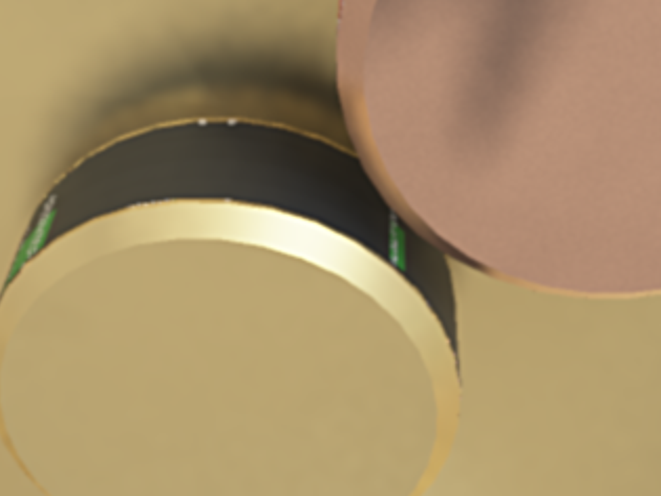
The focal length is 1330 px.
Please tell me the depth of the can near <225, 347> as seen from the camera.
About 0.222 metres.

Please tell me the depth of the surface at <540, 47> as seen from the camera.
About 0.189 metres.

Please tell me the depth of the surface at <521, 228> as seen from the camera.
About 0.206 metres.

